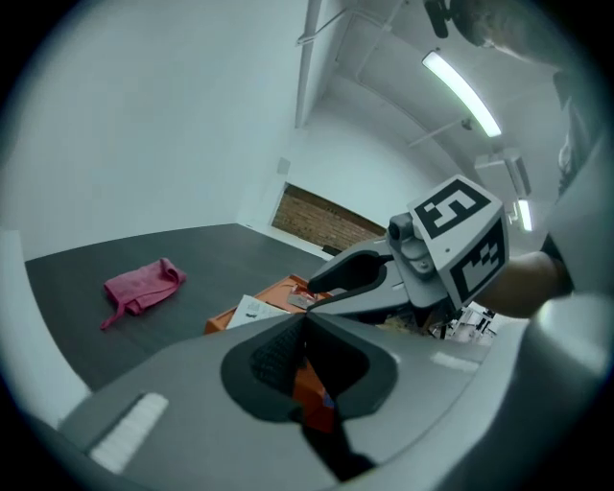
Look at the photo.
Looking at this photo, what's the depth of point [380, 205]?
1.87 m
From the camera, how far is point [295, 120]?
1.31 m
what is the distance from camera to point [310, 189] minus the distance to point [226, 256]
1.31 m
